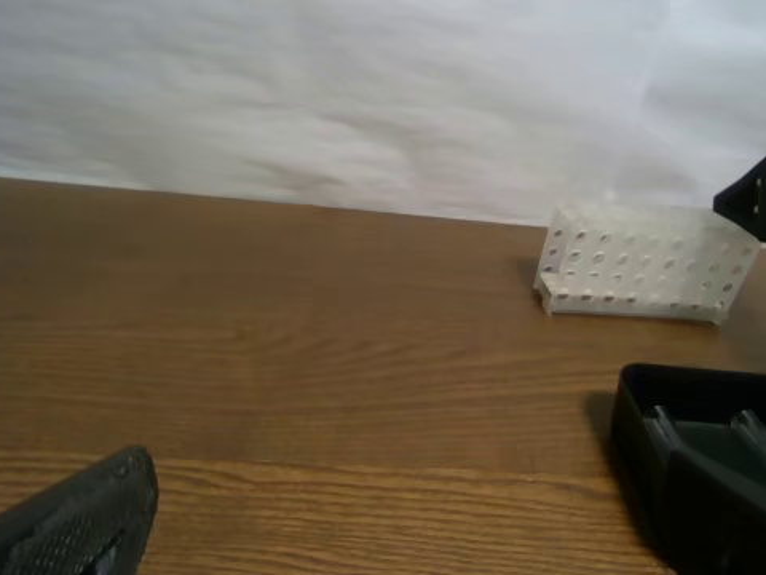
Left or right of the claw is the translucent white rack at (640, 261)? Right.
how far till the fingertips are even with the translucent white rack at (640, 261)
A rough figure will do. About 14 in.
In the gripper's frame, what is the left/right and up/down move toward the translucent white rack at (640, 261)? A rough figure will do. Right by 8 in / down by 4 in.
